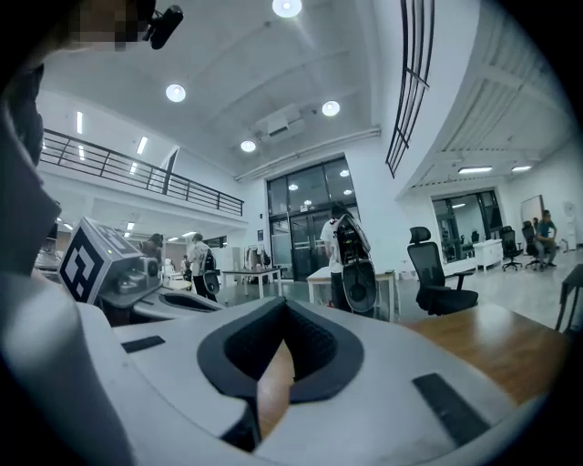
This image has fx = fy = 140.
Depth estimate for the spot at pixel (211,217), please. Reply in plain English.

437 centimetres or so.

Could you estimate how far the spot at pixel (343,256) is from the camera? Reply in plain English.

I'd say 119 centimetres.

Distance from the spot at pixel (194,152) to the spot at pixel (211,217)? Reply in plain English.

roughly 241 centimetres

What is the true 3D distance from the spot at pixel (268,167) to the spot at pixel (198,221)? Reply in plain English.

~332 centimetres

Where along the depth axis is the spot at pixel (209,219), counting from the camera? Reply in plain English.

Approximately 427 centimetres.

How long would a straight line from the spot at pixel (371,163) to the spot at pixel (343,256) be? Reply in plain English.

It comes to 414 centimetres.

